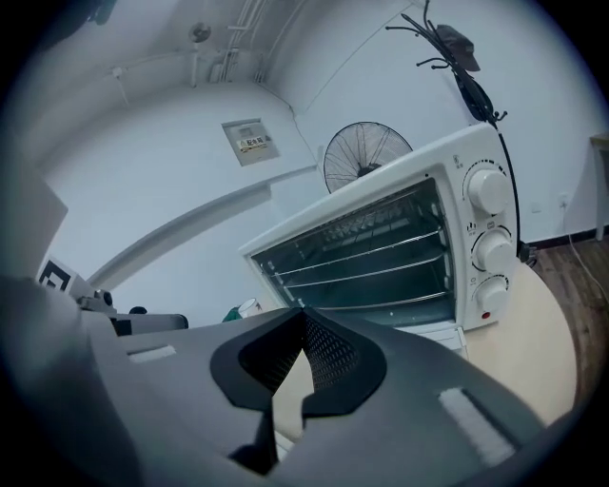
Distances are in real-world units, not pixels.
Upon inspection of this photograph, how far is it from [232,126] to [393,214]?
67.15 inches

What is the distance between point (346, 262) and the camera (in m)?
0.203

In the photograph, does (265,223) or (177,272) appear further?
(265,223)

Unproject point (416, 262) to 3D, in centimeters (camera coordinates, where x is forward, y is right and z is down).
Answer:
(16.1, 14.5, 3.0)

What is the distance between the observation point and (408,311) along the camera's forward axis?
0.208 meters

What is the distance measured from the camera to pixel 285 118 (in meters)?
1.418

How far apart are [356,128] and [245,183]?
3.090 feet

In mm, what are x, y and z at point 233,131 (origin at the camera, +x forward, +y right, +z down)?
(1136, -706, -1053)

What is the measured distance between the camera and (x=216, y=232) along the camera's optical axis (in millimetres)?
1100

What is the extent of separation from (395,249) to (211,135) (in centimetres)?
160.3

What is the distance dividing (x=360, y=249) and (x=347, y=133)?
1.005m

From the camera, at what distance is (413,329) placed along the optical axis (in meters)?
0.170

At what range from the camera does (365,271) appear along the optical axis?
202 millimetres

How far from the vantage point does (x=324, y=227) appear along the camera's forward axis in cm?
18.1

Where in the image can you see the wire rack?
(363, 272)

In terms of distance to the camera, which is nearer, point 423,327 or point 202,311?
point 423,327

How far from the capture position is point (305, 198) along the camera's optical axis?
1.468 meters

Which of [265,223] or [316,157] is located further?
[316,157]
